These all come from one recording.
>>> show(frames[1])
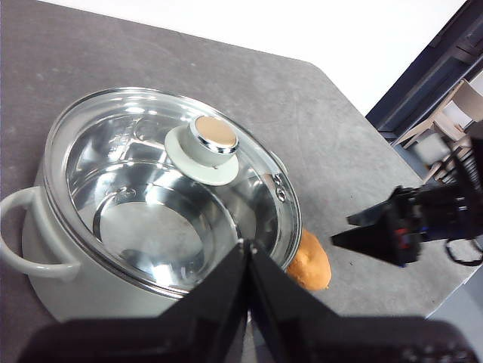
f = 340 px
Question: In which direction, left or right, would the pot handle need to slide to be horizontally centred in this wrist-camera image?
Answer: right

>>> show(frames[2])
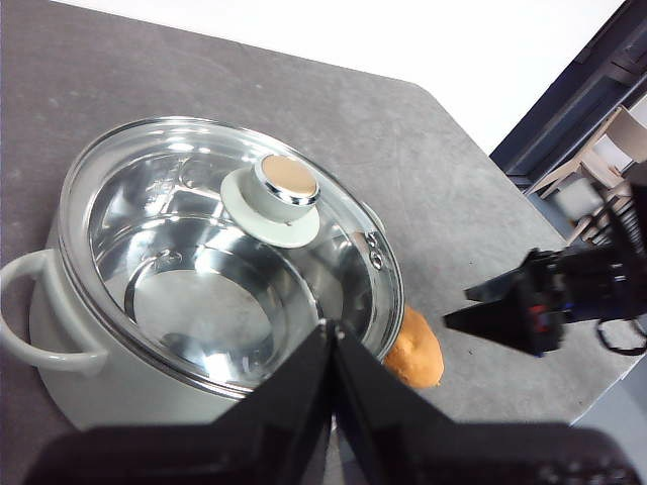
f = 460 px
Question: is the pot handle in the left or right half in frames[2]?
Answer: left

